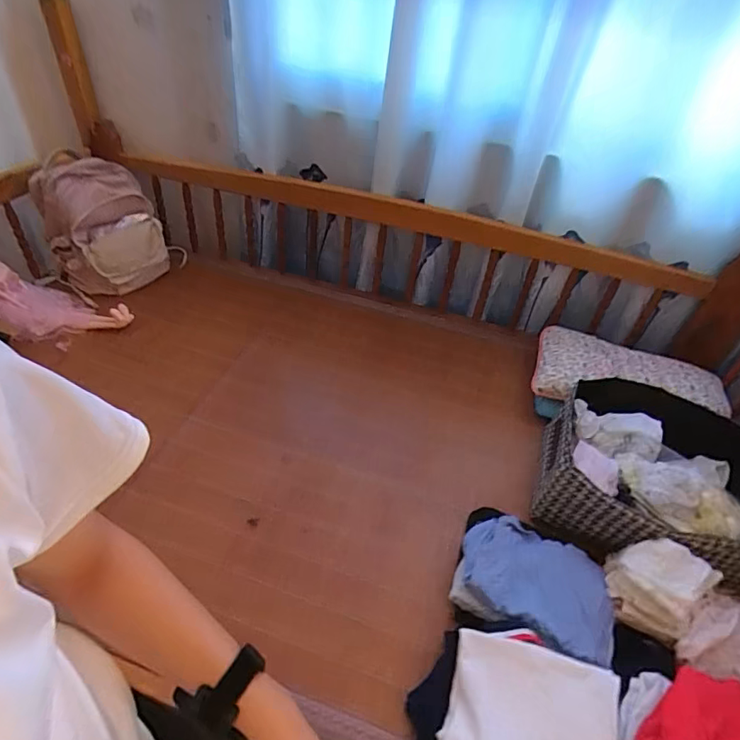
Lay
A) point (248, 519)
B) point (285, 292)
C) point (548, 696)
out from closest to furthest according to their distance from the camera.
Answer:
point (548, 696)
point (248, 519)
point (285, 292)

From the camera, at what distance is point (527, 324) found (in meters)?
1.525

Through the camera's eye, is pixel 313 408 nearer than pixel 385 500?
No

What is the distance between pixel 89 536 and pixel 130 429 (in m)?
0.143

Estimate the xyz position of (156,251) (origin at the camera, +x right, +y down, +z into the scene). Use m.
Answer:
(-0.648, -0.358, 1.471)

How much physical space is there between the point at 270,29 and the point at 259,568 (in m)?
1.146

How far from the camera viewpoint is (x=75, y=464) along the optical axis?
0.249 m

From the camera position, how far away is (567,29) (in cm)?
109.3

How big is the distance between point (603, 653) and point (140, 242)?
1.491m

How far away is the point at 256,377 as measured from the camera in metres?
1.289

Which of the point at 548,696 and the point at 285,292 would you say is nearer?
the point at 548,696

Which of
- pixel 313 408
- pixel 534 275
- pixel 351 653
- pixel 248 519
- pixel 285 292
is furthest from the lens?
pixel 285 292

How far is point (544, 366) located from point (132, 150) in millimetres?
1458

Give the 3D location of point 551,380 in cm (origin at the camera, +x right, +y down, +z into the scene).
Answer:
(45.4, 2.6, 121.1)

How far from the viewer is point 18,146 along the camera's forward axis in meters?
1.461

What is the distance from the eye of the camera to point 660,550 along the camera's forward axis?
0.833m

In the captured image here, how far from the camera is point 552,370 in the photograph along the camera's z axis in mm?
1235

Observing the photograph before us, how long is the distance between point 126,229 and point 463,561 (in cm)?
126.7

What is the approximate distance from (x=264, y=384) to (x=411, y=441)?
0.413 m

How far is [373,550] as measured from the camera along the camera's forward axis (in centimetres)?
95.2

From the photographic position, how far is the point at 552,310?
146.3 cm

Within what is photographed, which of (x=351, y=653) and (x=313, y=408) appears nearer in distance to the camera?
(x=351, y=653)

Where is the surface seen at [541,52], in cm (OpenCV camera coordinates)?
(39.8, -73.5, 112.4)
